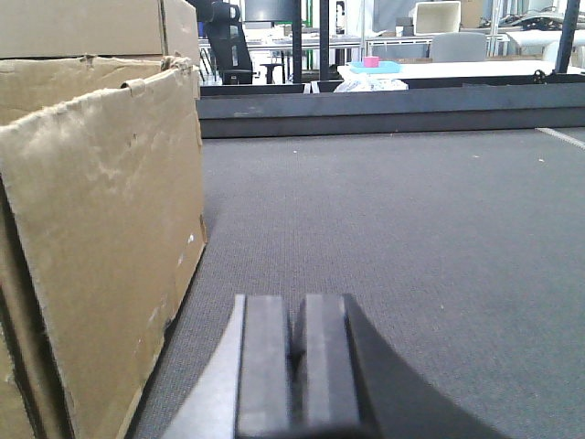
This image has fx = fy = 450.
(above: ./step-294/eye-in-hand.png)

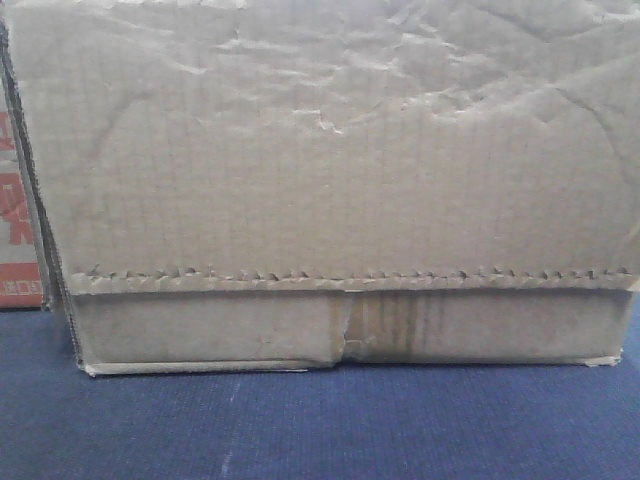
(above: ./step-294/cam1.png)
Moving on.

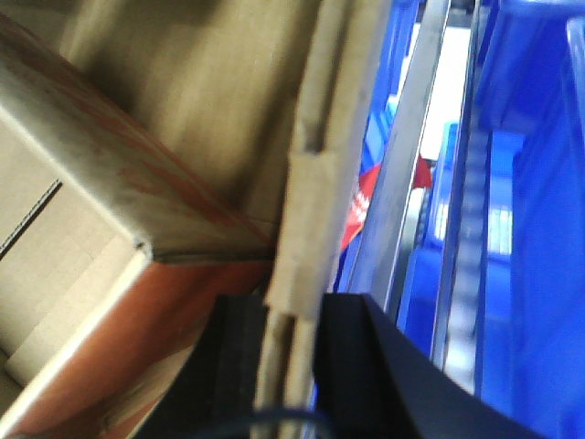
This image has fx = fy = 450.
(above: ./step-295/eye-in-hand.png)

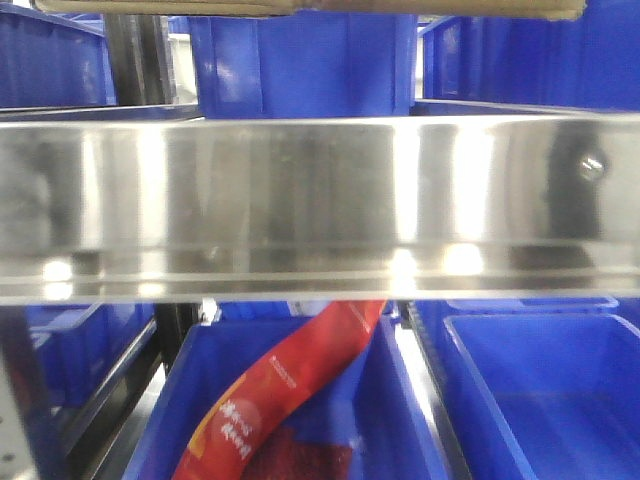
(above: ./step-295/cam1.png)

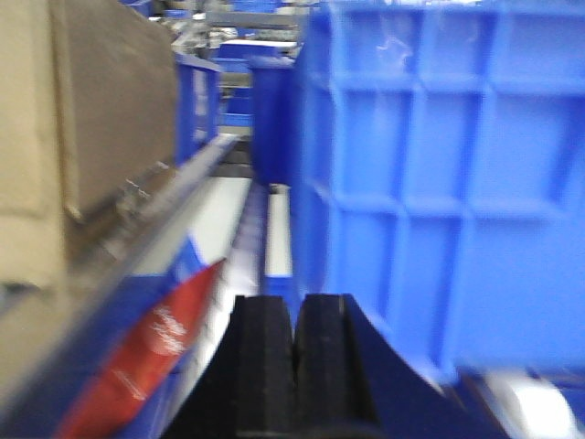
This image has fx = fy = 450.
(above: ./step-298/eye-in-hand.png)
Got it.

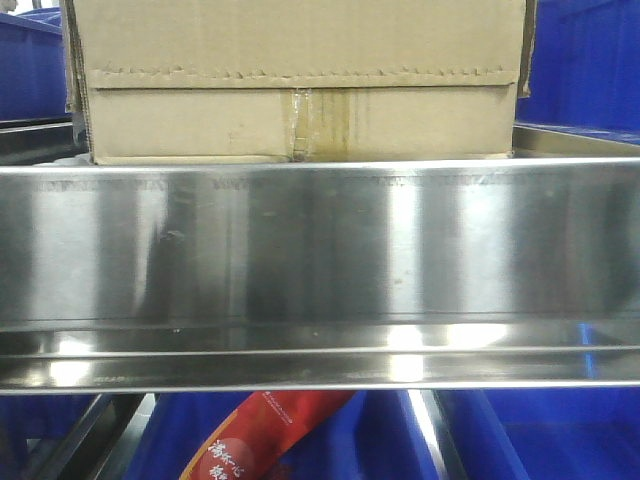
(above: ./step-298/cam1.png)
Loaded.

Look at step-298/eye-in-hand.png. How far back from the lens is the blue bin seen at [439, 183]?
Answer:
approximately 19.9 cm
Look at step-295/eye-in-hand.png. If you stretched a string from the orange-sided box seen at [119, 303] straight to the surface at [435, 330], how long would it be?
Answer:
approximately 34.2 cm
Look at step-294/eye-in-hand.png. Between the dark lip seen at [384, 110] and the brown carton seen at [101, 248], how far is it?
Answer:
approximately 72.7 cm
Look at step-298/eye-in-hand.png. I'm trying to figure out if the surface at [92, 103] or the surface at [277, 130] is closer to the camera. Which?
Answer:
the surface at [92, 103]
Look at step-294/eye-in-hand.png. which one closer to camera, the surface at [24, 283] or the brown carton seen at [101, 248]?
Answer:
the surface at [24, 283]
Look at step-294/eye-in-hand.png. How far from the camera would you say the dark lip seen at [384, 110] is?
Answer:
approximately 86.7 cm
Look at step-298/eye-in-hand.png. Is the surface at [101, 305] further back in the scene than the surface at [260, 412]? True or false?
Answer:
true
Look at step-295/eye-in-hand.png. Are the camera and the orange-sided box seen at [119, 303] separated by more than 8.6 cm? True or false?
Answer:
true
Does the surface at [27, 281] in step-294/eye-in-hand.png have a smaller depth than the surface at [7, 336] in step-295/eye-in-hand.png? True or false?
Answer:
true
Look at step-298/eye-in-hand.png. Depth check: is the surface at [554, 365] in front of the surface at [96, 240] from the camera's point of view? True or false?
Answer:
true
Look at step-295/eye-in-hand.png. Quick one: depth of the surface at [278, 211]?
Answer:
approximately 25.8 cm
